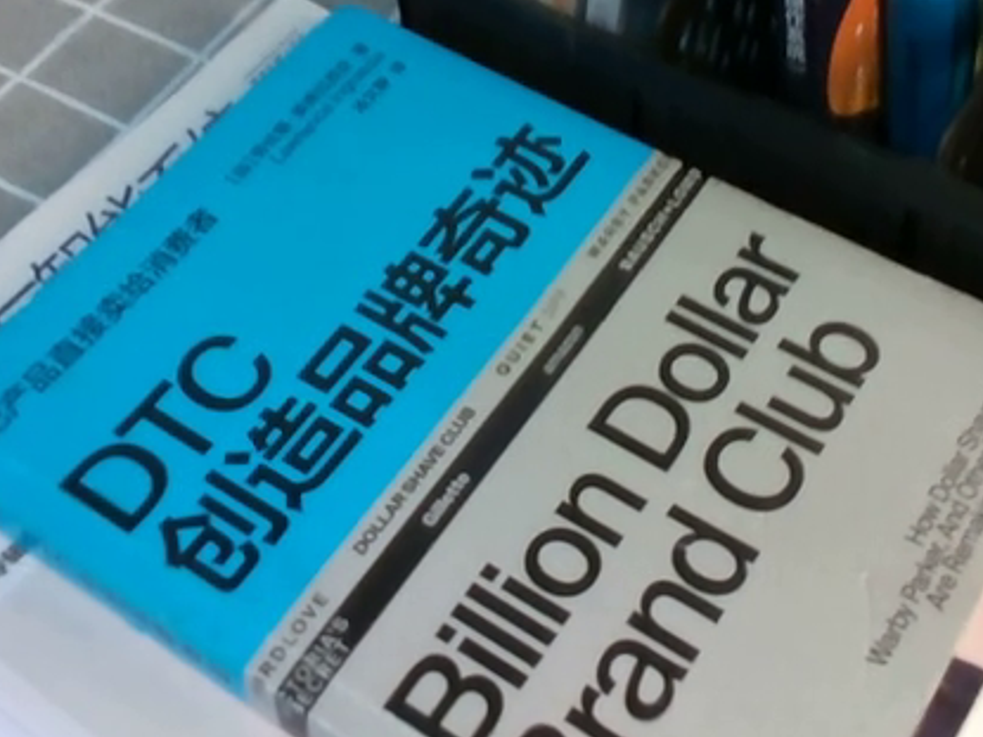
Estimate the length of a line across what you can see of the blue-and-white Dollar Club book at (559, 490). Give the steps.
True span ≈ 23.5 cm
Edges: (73, 263), (944, 670)
Span in the image = sqrt((944 - 73)^2 + (670 - 263)^2) = 961 px
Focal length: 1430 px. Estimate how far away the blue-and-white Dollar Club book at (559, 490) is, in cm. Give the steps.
Depth = focal length * true span / span in the image = 1430 * 23.5 / 961 = 35.0 cm
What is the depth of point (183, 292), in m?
0.369
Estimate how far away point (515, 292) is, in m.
0.368
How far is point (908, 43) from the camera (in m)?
0.410
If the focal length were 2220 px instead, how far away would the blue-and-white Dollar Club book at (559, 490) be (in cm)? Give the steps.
Depth = focal length * true span / span in the image = 2220 * 23.5 / 961 = 54.3 cm
